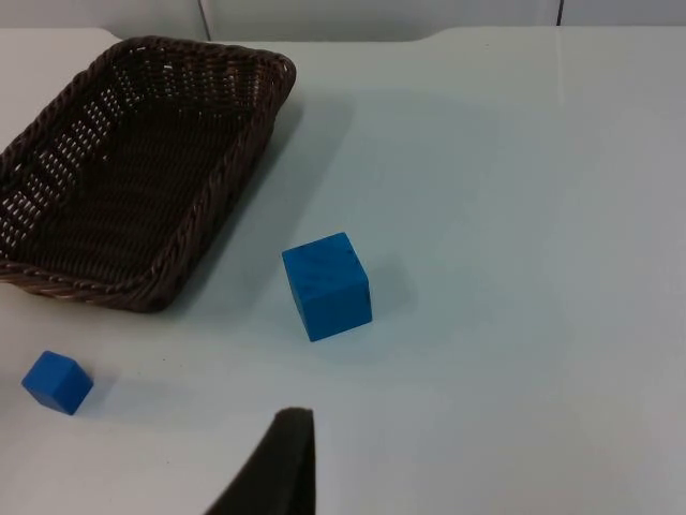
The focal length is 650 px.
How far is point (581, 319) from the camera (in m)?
0.467
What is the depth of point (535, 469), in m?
0.399
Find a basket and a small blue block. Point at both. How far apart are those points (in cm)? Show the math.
Basket: pixel (124, 177), depth ≈ 59.6 cm
Small blue block: pixel (58, 383), depth ≈ 43.6 cm
Offset across the image ≈ 16.1 cm
Depth offset = 59.6 - 43.6 = 16.0 cm
Distance = √(offset across the image² + depth offset²) = √(16.1² + 16.0²) = 22.7 cm
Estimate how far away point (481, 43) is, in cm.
70.5
